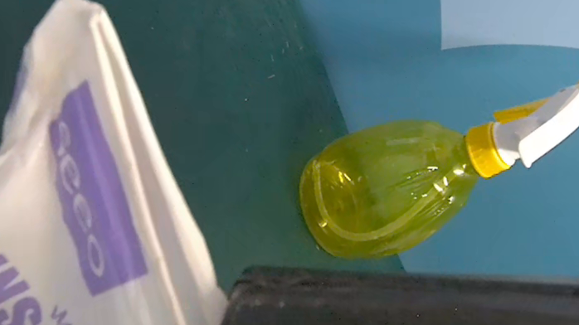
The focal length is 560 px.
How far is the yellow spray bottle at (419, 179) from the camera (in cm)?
36.0
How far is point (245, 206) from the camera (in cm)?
37.7
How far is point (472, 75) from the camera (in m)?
0.472
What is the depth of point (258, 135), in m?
0.404
